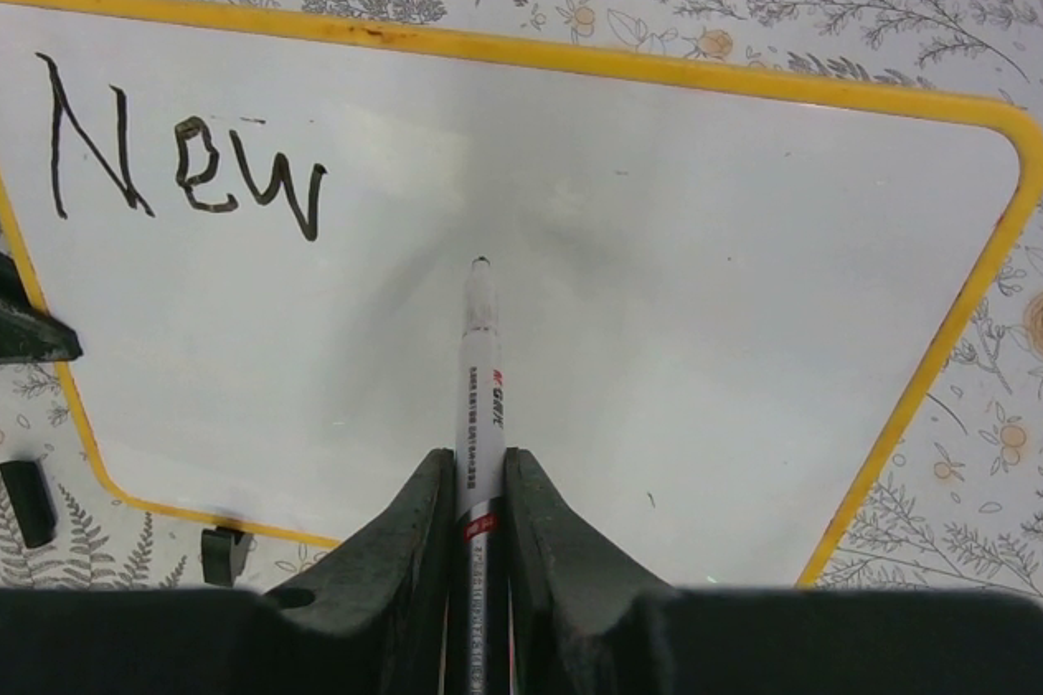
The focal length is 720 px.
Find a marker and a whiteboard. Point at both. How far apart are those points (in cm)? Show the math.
Marker: at (479, 652), depth ≈ 10.4 cm
Whiteboard: at (731, 222), depth ≈ 19.1 cm
Difference in the image plane ≈ 10.6 cm
Depth difference = 19.1 − 10.4 = 8.7 cm
Straight-line distance = √(difference in the image plane² + depth difference²) = √(10.6² + 8.7²) = 13.7 cm
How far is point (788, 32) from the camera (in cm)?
38.9
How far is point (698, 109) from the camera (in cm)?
17.7
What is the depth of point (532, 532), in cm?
9.9
